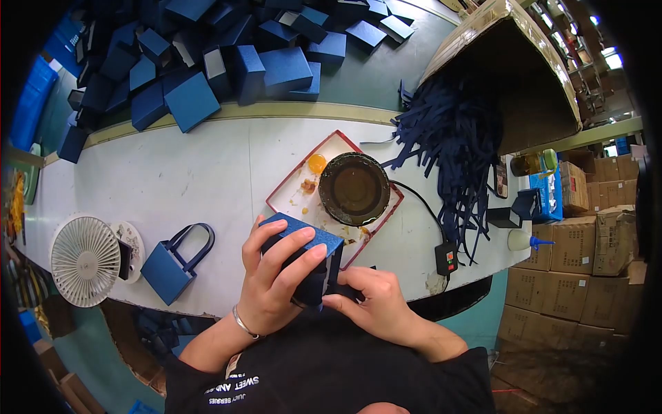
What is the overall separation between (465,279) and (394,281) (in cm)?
39.2

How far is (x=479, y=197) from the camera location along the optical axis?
1.585 feet

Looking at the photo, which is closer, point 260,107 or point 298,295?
point 298,295

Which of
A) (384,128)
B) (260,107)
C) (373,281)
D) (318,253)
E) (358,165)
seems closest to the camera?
(318,253)

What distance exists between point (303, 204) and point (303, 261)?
211 millimetres

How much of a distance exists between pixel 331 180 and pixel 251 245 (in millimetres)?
167

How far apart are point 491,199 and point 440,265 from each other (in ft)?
0.95

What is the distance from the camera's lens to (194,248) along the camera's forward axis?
0.33m

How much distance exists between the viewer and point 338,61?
1.365ft

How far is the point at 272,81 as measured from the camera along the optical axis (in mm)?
316

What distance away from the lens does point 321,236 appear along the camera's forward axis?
0.22m

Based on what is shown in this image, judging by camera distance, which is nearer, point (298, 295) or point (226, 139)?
point (298, 295)

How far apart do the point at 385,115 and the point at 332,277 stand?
14.52 inches

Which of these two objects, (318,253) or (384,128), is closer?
(318,253)

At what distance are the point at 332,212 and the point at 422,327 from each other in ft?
0.69

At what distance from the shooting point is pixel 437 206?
1.485ft

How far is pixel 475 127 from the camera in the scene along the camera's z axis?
0.43 m

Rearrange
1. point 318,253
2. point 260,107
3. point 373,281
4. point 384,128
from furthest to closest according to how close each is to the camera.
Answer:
point 384,128 > point 260,107 > point 373,281 > point 318,253

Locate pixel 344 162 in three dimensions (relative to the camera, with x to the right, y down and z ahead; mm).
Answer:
(24, -76, 326)

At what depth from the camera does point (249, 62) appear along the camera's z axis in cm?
28.6

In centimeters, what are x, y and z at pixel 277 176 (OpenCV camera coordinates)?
(-9.5, -6.3, 38.1)

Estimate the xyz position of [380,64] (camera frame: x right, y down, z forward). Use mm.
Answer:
(134, -384, 452)

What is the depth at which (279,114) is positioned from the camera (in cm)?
38.3
